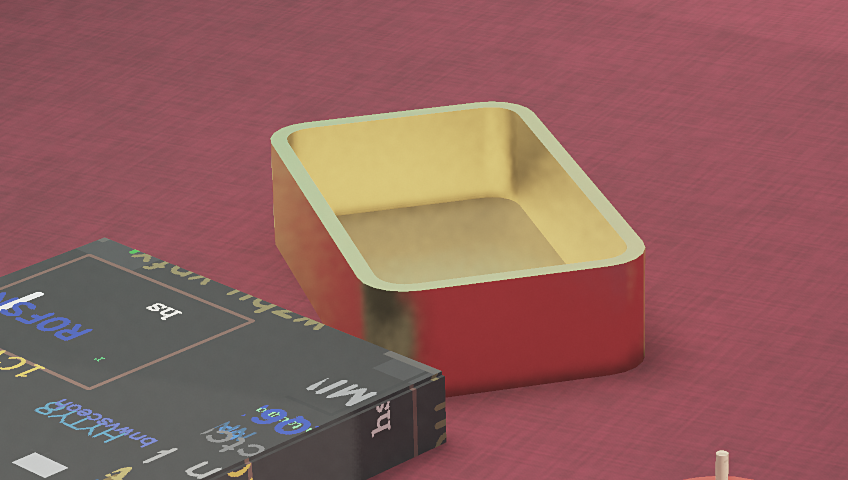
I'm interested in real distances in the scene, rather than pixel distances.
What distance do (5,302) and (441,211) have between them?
0.146 meters

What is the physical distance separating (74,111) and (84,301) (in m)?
0.190

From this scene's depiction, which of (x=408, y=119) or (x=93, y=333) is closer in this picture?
(x=93, y=333)

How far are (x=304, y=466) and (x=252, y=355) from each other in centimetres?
4.9

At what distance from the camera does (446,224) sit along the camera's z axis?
1004 millimetres

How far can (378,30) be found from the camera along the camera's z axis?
116.4 centimetres

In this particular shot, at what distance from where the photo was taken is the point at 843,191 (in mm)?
1028

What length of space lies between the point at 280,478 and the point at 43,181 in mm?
231

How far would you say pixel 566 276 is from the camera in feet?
2.966

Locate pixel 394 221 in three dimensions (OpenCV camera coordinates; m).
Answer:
(-0.008, -0.005, 1.007)

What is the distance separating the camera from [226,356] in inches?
34.97

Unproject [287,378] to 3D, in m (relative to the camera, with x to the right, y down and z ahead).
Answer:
(-0.033, 0.034, 0.876)

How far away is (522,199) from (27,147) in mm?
159

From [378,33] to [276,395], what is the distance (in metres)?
0.312

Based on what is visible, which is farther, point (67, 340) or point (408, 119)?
point (408, 119)

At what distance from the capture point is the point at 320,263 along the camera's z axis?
3.101 ft

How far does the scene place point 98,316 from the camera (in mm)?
912

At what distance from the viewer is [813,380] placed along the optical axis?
2.993 ft

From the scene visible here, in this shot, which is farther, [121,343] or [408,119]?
[408,119]

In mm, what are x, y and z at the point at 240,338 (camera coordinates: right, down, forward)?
(-46, 25, 898)

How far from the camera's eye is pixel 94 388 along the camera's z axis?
0.873 meters
